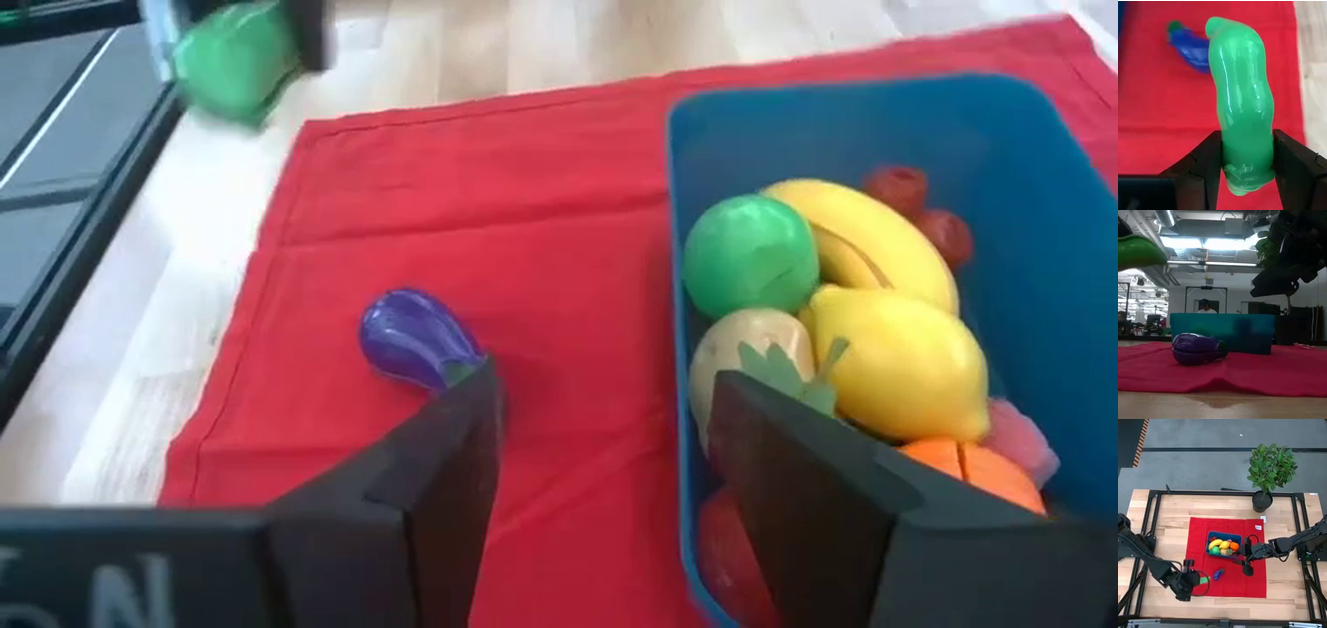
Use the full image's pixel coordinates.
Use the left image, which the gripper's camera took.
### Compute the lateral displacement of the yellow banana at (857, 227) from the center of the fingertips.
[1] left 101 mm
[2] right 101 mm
[2] right 101 mm

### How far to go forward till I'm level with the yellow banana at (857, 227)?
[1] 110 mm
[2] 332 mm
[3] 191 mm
[1] 110 mm

